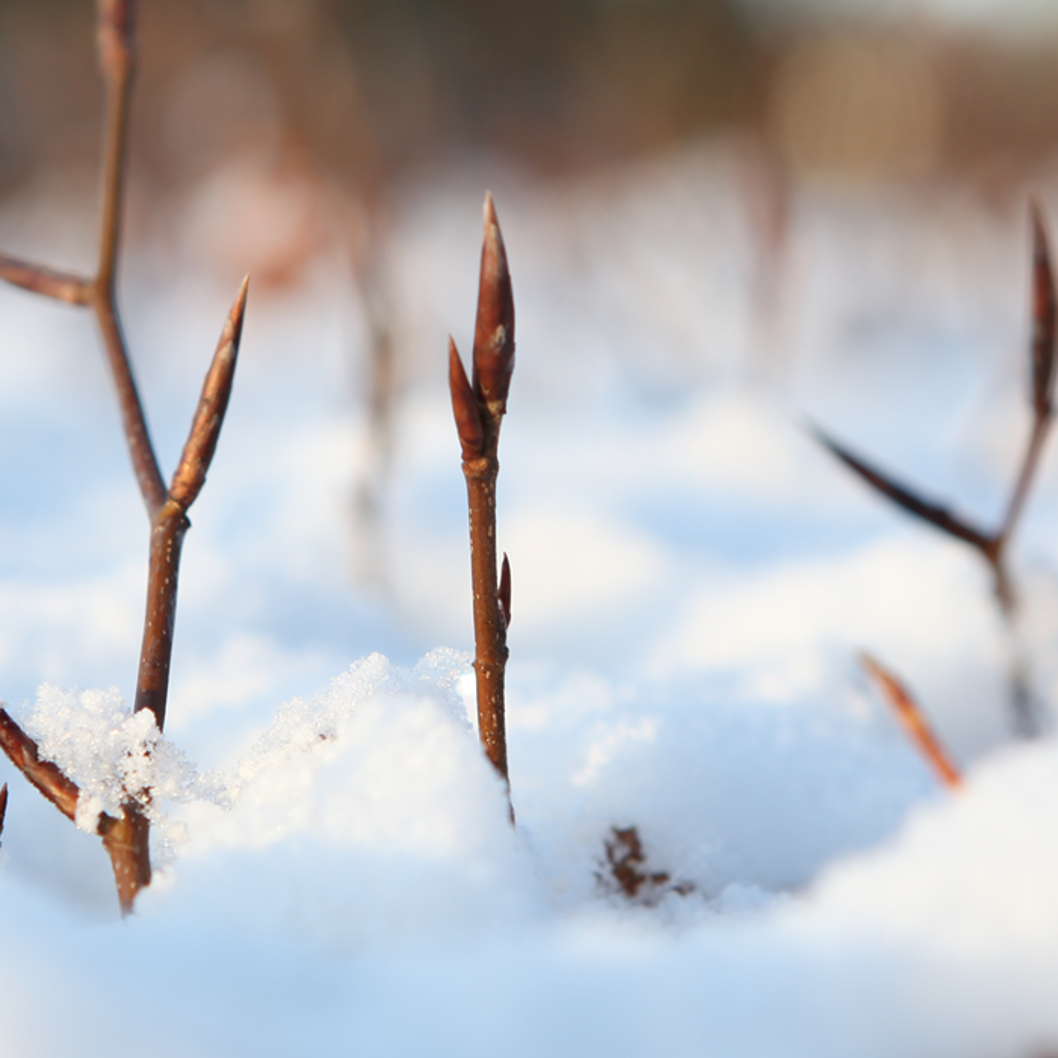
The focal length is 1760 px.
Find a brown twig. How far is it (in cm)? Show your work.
Pixel: (484, 473)
Edges: (490, 195), (514, 815)
Apparent size = √((514 − 490)² + (815 − 195)²) = 620 px
Physical size ≈ 5.1 cm
Distance from the camera = focal length × physical size ÷ apparent size = 1760 × 5.1 ÷ 620 = 14.5 cm
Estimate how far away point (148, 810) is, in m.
0.16
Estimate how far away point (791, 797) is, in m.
0.19
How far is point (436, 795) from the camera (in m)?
0.15
